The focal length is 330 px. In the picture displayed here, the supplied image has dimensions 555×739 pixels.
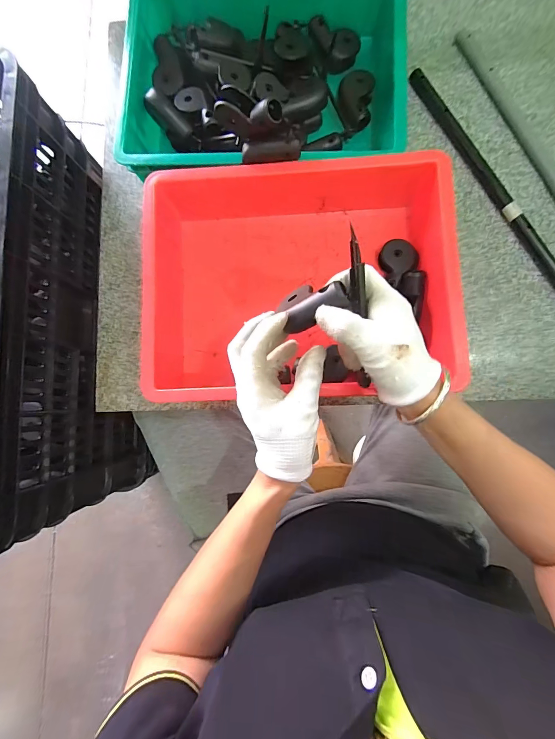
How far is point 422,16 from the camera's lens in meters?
0.471

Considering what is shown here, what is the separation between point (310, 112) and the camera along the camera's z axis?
1.397ft

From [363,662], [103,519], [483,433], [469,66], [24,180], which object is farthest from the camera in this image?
[103,519]

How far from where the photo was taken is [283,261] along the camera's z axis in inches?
17.81

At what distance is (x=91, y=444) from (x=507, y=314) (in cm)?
58.5

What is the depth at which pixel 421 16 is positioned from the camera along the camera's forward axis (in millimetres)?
472

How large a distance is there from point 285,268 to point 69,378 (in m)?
0.315

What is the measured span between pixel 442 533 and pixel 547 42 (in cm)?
68.7

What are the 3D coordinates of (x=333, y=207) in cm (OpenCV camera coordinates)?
(7.4, -21.4, 44.1)

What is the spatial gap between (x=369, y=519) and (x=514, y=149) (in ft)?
1.750

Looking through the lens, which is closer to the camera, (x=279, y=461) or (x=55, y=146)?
(x=279, y=461)

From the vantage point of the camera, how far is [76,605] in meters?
1.199

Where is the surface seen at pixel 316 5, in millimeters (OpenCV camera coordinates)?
(53, -487, 445)

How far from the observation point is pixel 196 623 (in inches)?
11.64

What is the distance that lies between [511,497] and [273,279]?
0.350 metres

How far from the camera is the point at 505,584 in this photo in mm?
395

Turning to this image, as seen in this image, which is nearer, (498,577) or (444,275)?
(444,275)

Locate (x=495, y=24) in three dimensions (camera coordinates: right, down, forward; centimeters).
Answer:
(30.2, -47.7, 46.1)

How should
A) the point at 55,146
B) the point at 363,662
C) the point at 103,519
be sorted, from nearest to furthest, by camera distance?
the point at 363,662, the point at 55,146, the point at 103,519

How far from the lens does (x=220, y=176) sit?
389mm

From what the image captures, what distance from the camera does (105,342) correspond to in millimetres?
456

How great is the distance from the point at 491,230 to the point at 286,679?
0.519 meters

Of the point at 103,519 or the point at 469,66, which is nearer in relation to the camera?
the point at 469,66
